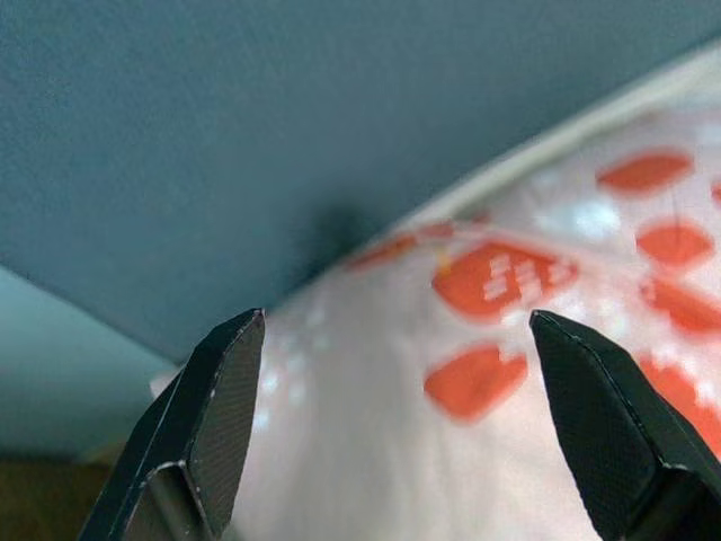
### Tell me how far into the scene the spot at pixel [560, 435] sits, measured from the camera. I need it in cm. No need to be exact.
About 10 cm

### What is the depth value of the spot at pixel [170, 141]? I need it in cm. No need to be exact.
About 27 cm

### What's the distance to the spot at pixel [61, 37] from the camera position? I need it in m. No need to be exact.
About 0.20 m

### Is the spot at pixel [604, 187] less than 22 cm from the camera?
No

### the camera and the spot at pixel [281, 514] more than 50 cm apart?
No

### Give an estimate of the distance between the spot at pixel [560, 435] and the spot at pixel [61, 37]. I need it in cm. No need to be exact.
About 25 cm

